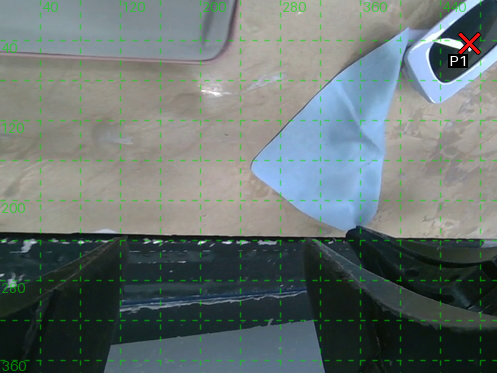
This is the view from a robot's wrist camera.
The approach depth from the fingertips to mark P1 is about 11.3 centimeters.
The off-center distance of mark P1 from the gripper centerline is 14.8 centimeters right.
